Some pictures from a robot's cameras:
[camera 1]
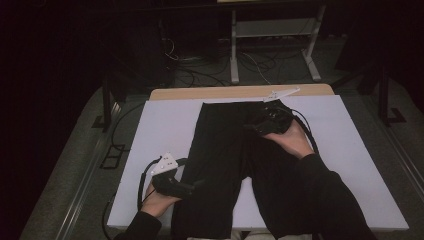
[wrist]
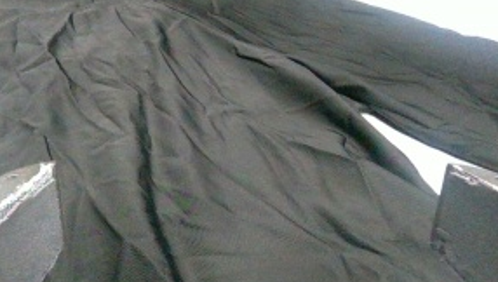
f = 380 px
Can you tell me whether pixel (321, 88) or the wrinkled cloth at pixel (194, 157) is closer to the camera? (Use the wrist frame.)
Between pixel (321, 88) and the wrinkled cloth at pixel (194, 157), the one more in the foreground is the wrinkled cloth at pixel (194, 157).

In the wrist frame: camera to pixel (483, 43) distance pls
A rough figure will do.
In camera coordinates, pixel (483, 43) has a depth of 360 mm.

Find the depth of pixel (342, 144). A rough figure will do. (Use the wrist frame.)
The depth at pixel (342, 144) is 218 mm.

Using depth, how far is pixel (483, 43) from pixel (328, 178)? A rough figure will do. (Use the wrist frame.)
The distance separating pixel (483, 43) and pixel (328, 178) is roughly 258 mm.

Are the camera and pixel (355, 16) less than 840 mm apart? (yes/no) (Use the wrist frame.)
Yes

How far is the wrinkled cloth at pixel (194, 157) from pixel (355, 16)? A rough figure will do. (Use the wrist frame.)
The direct distance between the wrinkled cloth at pixel (194, 157) and pixel (355, 16) works out to 243 mm.

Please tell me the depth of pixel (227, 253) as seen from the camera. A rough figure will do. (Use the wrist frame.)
The camera sees pixel (227, 253) at a depth of 156 mm.

